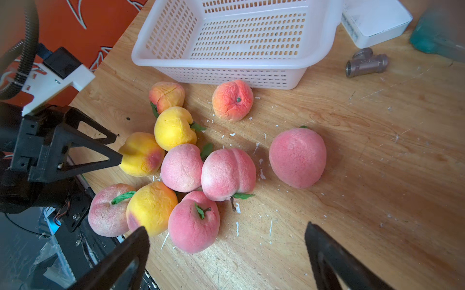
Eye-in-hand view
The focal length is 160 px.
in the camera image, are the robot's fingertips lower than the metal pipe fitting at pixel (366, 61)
Yes.
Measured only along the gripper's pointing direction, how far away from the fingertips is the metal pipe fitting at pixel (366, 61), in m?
0.216 meters forward.
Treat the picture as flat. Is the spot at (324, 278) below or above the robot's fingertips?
In the picture, the spot at (324, 278) is below the robot's fingertips.
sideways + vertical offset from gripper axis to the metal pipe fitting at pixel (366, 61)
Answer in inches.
You'd move 8.4 inches to the right and 3.1 inches up.
